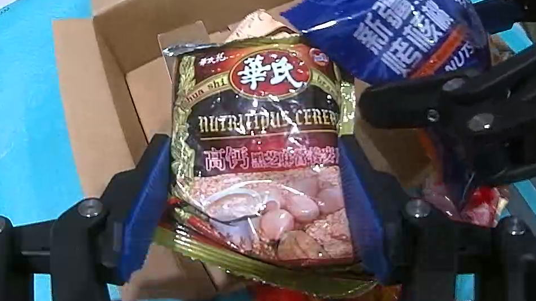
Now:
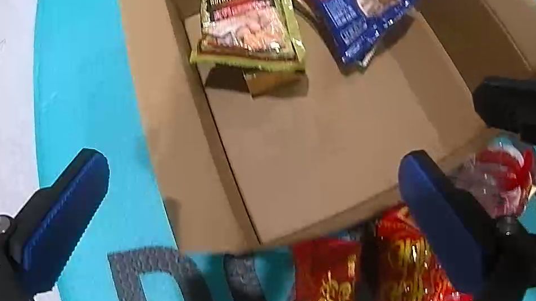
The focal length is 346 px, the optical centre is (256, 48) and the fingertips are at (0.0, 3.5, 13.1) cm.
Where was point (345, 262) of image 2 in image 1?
out of view
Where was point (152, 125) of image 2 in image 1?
[87, 180]
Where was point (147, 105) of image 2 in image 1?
[83, 163]
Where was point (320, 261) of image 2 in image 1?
out of view
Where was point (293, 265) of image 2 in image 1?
out of view
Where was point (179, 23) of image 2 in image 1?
[119, 78]
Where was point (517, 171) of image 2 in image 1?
[482, 188]
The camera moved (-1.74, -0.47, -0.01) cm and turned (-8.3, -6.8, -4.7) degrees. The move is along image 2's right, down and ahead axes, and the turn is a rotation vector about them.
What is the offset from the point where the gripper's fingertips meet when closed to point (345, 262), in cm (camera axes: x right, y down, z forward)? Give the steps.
Same point in image 1: out of view, so can't triangulate
Depth by eye ≈ 21.2 cm
Right of the camera ≈ 6.6 cm
Down from the camera ≈ 15.7 cm
From the fingertips = (right, down, depth) - fingertips = (6.6, 15.7, 21.2) - (0.0, 3.5, 13.1) = (6.6, 12.2, 8.1) cm
Between the fingers? no
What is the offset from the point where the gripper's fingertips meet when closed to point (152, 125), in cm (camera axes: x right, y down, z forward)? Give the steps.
Same point in image 1: (87, 180)
Lens distortion: too large to triangulate
Depth by eye ≈ 18.3 cm
Right of the camera ≈ -5.8 cm
Down from the camera ≈ 4.3 cm
From the fingertips = (right, down, depth) - fingertips = (-5.8, 4.3, 18.3) - (0.0, 3.5, 13.1) = (-5.8, 0.8, 5.2) cm
Between the fingers? no
